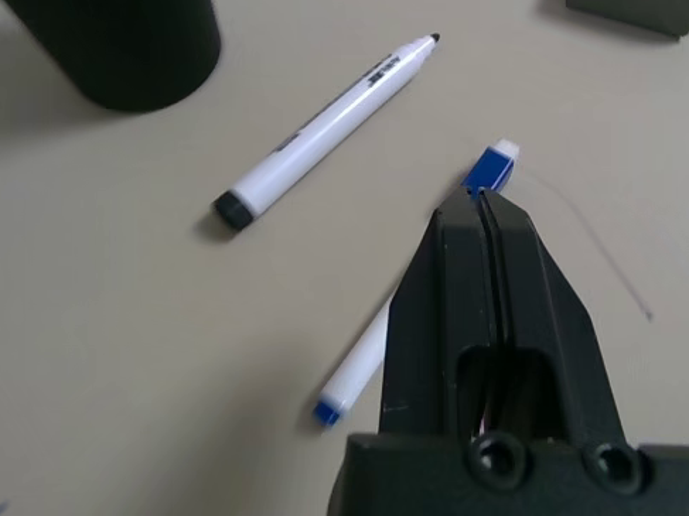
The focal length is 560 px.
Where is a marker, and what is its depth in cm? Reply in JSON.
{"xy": [268, 183], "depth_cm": 20.0}
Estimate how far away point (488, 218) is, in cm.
10.9
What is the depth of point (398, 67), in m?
0.233
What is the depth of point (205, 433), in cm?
16.7
